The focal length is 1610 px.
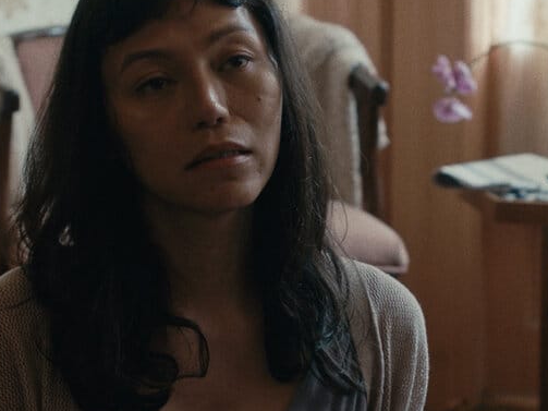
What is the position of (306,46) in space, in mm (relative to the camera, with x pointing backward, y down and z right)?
(-3477, -341, 71)

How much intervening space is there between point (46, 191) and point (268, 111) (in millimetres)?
196

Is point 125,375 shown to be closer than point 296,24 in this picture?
Yes

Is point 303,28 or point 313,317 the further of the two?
point 303,28

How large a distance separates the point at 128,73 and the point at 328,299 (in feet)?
0.79

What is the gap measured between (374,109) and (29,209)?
1983 mm

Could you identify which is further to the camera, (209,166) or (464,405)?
(464,405)

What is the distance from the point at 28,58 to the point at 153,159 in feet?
7.31

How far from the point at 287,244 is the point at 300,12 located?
2.54 m

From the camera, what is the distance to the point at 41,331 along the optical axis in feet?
4.08

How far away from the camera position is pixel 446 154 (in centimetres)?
380

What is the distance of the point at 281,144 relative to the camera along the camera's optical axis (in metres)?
1.37

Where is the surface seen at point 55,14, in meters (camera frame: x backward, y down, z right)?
(-3.72, -0.43, -0.49)

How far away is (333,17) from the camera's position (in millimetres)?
3851

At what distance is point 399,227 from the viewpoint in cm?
389

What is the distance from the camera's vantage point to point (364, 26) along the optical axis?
3.87 metres

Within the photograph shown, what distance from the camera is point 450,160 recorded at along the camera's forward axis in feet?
12.4

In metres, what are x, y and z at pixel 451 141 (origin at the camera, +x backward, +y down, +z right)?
(-3.79, -0.15, 0.42)

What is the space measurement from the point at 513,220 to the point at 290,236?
1847mm

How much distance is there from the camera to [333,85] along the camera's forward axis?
3374 millimetres

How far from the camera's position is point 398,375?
130 centimetres
